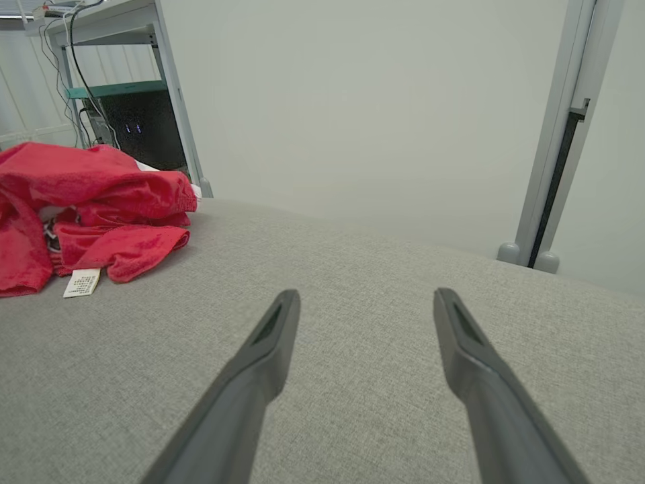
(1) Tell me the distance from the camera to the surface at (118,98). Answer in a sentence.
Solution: Relative to the camera, the surface at (118,98) sits at a depth of 188.3 cm.
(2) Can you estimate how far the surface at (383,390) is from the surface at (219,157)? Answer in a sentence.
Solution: Between the surface at (219,157) and the surface at (383,390), the distance is 103.4 cm.
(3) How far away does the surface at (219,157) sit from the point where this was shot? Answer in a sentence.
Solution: From the lens, the surface at (219,157) is about 109.9 cm away.
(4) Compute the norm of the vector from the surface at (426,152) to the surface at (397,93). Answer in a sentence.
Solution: A string stretched from the surface at (426,152) to the surface at (397,93) would measure 12.8 cm.
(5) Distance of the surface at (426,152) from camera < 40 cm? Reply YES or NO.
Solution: NO.
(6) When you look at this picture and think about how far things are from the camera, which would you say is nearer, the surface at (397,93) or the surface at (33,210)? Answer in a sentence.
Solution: Between the surface at (397,93) and the surface at (33,210), the one that comes first in depth is the surface at (33,210).
